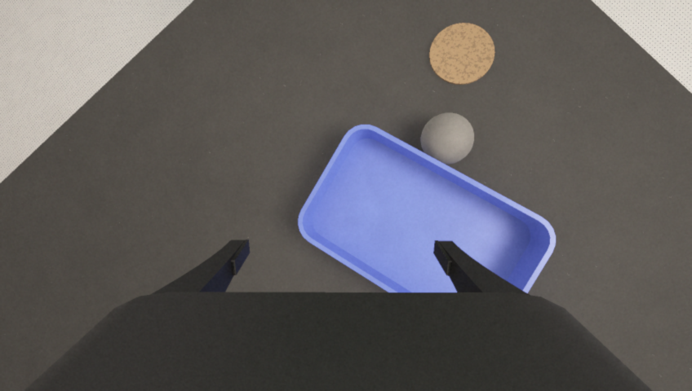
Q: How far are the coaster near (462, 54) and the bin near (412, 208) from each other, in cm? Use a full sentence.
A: The distance separating the coaster near (462, 54) and the bin near (412, 208) is roughly 23.7 centimeters.
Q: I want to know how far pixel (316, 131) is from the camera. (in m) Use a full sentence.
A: Along the camera's viewing axis, pixel (316, 131) is 0.479 meters out.
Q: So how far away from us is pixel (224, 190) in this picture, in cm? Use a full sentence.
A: The camera is separated from pixel (224, 190) by 49.6 centimeters.
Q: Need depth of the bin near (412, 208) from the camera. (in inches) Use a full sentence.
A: The bin near (412, 208) sits 17.7 inches from the camera.
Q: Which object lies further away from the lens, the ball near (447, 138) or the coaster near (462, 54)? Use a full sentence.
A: Depth comparison of the ball near (447, 138) and the coaster near (462, 54): the farther is the coaster.
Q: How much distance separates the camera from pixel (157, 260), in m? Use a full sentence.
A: Along the camera's viewing axis, pixel (157, 260) is 0.506 meters out.
